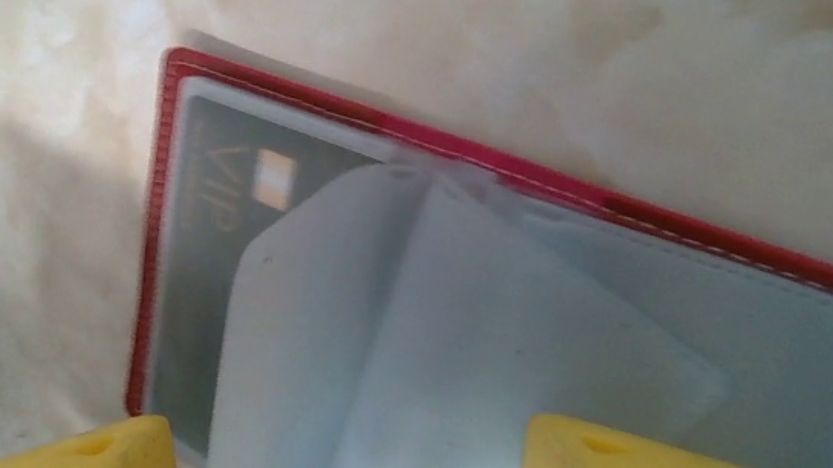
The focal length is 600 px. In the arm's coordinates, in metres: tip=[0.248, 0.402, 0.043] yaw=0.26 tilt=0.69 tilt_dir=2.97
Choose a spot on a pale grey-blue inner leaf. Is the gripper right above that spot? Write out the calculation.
Pale grey-blue inner leaf: pixel (436, 349)
Where the gripper would land: (416, 393)
Error right in the picture ≈ 0.004 m
Error up in the picture ≈ 0.009 m
Picture right, in the arm's axes = (cos(yaw), sin(yaw)) = (cos(0.26), sin(0.26)) = (0.966, 0.257)
Picture up, in the arm's axes = (-sin(yaw), cos(yaw)) = (-0.257, 0.966)
Move = error right × picture right + error up × picture up = 0.004 × (0.966, 0.257) + 0.009 × (-0.257, 0.966) = (0.002, 0.010) m
Target = tip + move = (0.248, 0.402) + (0.002, 0.010) = (0.250, 0.412) m
Length of the move = √(0.002² + 0.010²) = 0.010 m
Lined up (within 0.02 m)? 0.010 < 0.02, so yes
